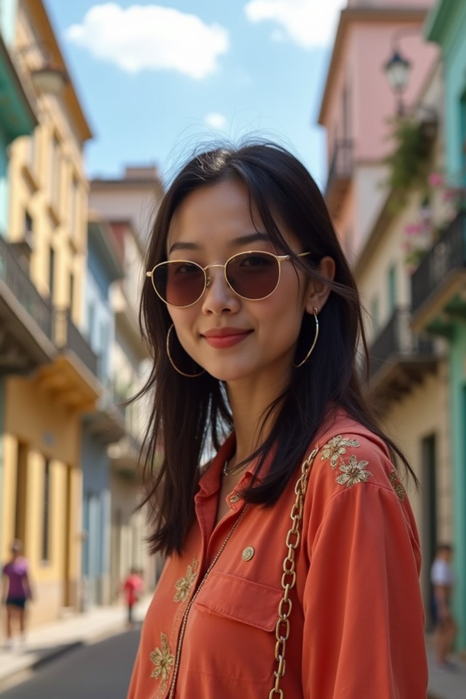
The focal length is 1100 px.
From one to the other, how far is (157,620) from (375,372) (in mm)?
20447

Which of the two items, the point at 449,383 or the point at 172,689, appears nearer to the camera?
the point at 172,689

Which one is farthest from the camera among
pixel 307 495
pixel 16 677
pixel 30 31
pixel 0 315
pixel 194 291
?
pixel 30 31

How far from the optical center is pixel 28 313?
19.8 meters

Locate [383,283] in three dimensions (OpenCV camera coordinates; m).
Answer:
(3.43, -1.51, 25.21)

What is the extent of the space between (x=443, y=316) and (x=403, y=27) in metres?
14.4

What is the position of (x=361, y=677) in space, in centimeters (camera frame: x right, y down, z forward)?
(17, 45, 150)

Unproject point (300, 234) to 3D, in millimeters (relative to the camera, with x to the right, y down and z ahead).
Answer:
(125, -214, 2047)

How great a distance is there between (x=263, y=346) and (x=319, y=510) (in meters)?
0.45

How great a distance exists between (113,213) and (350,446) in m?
47.8

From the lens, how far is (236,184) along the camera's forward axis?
6.67 ft

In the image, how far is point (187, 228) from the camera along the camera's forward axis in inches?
82.0

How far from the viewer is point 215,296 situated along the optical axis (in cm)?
203

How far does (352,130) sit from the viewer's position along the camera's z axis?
28897mm

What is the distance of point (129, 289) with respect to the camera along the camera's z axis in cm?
4365

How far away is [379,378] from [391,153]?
14.9 ft

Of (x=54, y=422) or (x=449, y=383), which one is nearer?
(x=449, y=383)

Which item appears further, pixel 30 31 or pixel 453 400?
pixel 30 31

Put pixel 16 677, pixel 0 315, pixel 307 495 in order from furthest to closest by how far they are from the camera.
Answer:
pixel 0 315, pixel 16 677, pixel 307 495

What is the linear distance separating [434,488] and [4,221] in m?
9.14

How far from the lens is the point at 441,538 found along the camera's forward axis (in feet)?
59.5

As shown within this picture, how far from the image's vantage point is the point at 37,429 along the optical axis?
2355cm

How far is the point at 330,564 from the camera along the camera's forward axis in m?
1.58
